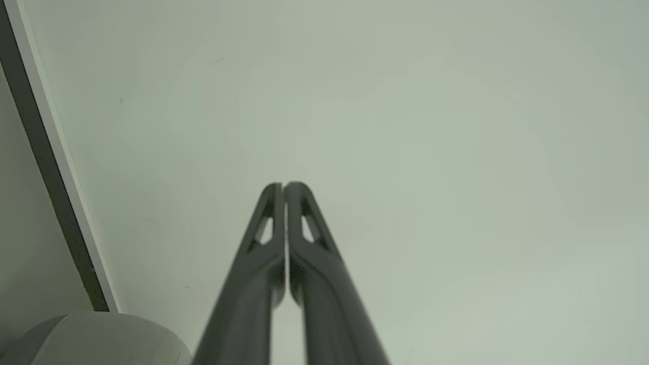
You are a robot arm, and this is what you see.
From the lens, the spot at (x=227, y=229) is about 78 centimeters away.
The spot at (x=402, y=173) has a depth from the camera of 73 centimeters.
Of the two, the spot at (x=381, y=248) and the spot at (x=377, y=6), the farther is the spot at (x=381, y=248).
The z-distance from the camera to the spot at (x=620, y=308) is 98 centimeters.
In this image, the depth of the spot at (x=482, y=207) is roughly 79 centimeters.
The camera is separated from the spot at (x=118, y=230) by 77 centimeters.
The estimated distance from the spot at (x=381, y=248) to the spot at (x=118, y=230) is 57 centimeters.
